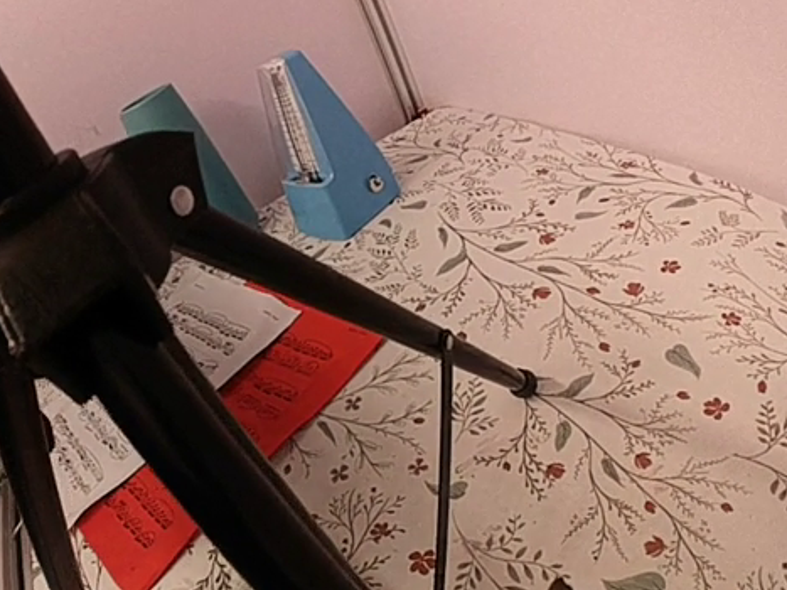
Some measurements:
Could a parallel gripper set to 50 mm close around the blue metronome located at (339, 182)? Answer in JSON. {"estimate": false}
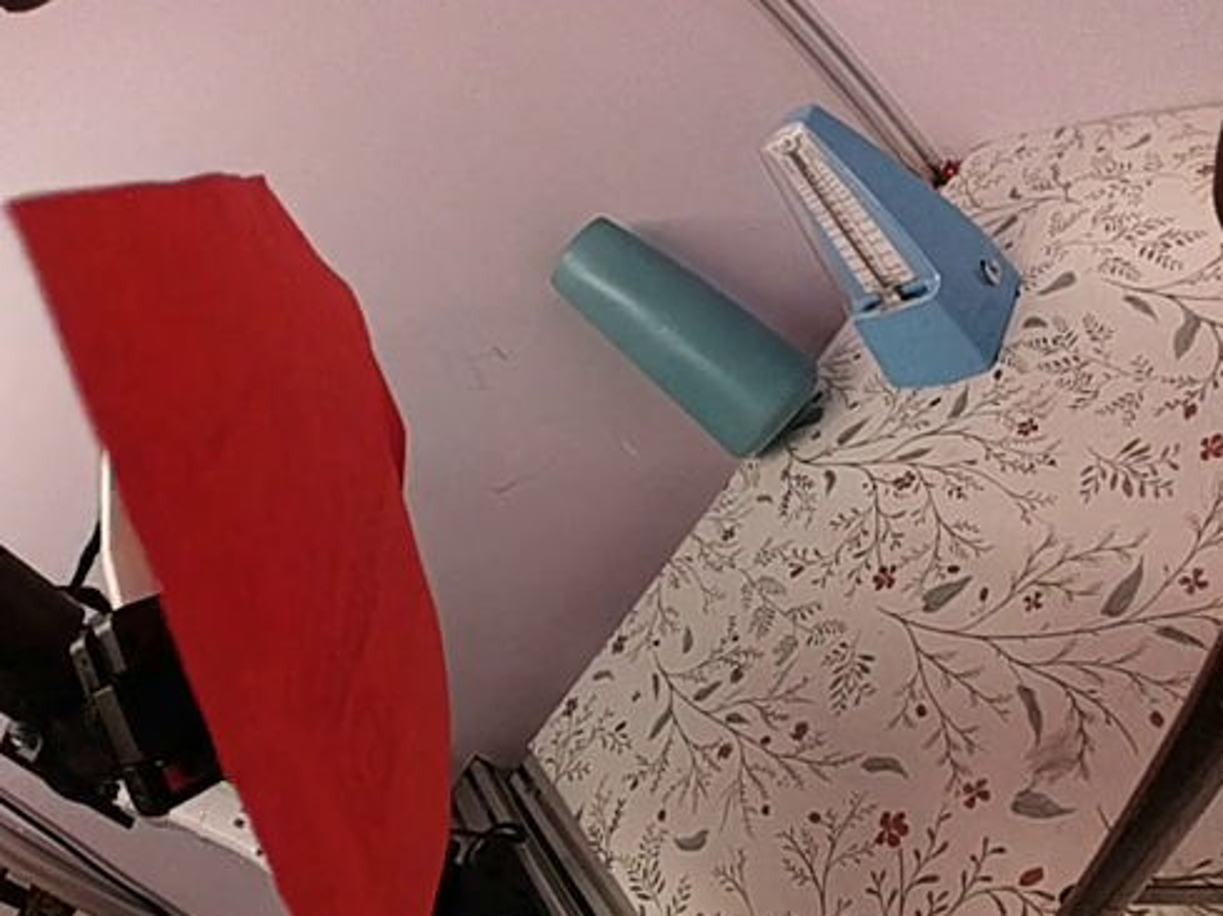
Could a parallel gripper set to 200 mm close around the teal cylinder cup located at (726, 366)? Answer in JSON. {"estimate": true}
